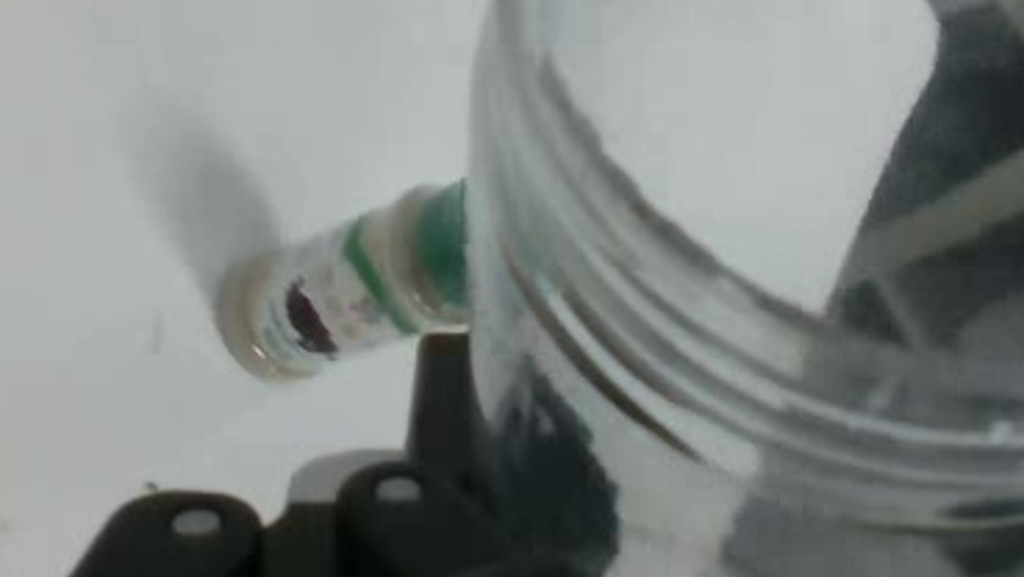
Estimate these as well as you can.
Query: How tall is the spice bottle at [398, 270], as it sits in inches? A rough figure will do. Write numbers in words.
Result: four inches
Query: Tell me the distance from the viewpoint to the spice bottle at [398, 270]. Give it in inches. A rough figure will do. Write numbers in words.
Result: seventeen inches
